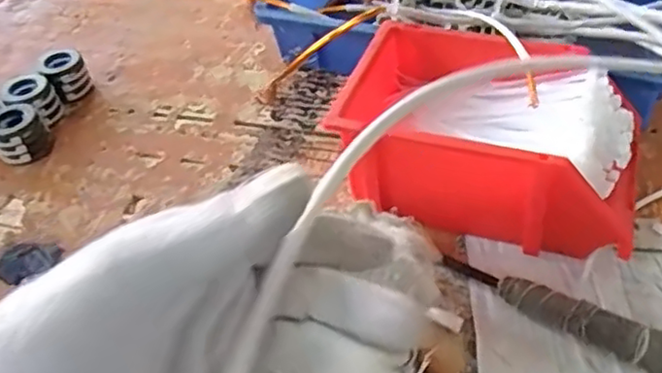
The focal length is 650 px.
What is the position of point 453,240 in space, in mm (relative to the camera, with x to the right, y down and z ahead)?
(109, 46, 569)

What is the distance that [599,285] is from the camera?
1.697 feet

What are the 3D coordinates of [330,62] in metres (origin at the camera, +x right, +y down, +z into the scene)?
(0.002, -0.143, 0.745)

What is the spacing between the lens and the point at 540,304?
19.40 inches

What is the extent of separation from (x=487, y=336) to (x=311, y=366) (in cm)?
26.4

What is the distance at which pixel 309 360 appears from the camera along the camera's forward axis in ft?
0.91

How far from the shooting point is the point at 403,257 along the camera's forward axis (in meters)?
0.43

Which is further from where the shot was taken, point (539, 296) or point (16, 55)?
point (16, 55)

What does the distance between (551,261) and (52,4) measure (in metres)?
0.75

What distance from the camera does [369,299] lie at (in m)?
0.27

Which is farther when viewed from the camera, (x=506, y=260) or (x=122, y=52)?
(x=122, y=52)

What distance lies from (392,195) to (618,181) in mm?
187

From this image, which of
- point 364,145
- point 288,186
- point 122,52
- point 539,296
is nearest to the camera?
point 288,186

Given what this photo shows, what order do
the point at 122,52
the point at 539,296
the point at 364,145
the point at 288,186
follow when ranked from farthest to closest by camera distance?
the point at 122,52
the point at 539,296
the point at 364,145
the point at 288,186

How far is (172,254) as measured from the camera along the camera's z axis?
0.23 meters

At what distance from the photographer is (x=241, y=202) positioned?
0.23m

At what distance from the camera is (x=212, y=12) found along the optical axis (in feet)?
3.00

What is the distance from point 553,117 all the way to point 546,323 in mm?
170

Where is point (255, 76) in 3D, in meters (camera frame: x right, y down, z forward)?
(-0.084, -0.130, 0.772)

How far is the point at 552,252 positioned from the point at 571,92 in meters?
0.14

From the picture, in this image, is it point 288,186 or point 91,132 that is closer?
point 288,186

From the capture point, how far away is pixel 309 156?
669mm

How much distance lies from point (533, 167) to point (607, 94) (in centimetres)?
12.4
